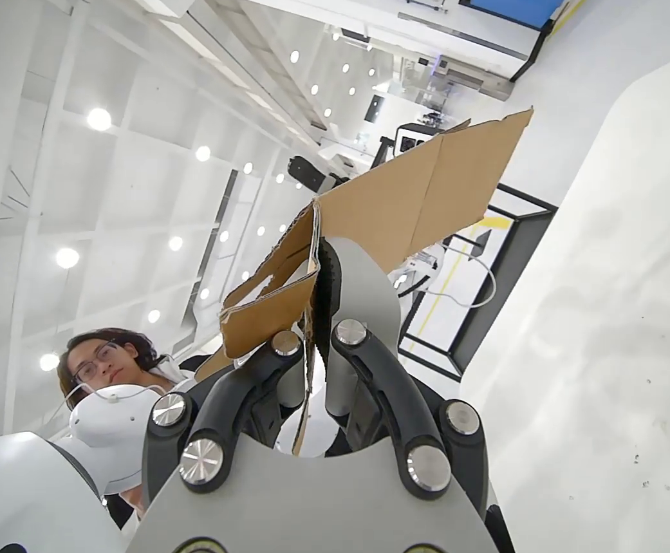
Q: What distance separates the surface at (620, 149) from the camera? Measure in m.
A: 0.401 metres, roughly.
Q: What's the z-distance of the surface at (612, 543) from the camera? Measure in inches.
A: About 9.1 inches from the camera.
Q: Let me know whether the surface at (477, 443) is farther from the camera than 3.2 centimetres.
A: yes
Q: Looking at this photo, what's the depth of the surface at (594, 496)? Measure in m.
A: The surface at (594, 496) sits about 0.266 metres away.
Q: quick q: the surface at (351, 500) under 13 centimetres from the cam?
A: yes
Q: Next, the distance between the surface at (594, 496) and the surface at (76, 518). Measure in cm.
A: Just about 47.0 centimetres.
